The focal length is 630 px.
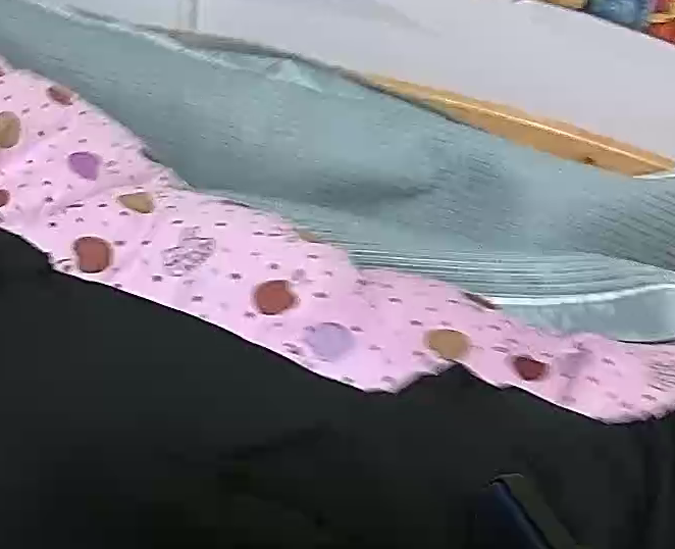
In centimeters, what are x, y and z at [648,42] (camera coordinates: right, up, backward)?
(27.0, 19.1, -45.8)

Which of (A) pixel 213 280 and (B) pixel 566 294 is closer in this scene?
(A) pixel 213 280

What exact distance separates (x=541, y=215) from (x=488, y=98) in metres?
0.160

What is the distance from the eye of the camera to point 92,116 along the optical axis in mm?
337

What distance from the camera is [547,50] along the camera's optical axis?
19.22 inches

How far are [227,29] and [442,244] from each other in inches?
12.55

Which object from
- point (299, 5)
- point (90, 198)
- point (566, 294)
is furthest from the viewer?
point (299, 5)

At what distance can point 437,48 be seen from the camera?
20.25 inches

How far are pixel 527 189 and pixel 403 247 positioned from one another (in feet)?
0.333

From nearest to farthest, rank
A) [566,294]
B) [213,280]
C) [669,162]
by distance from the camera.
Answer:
[213,280] < [566,294] < [669,162]

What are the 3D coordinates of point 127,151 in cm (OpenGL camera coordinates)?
(-11.5, 7.0, -33.4)

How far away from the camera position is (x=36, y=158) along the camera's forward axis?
293 millimetres

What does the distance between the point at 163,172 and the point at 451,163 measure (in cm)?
19.0

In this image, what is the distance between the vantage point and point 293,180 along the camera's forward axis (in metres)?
0.429

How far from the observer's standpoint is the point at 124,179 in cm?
31.6

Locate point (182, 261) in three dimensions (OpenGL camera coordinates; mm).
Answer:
(-67, 6, -265)

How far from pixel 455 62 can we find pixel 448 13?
0.043 metres

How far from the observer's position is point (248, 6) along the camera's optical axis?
54.3cm

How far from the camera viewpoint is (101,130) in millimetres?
332

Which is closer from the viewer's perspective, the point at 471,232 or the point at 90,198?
the point at 90,198

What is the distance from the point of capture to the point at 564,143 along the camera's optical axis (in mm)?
461

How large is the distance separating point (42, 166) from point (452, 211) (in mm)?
256

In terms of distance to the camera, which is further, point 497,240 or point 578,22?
point 578,22
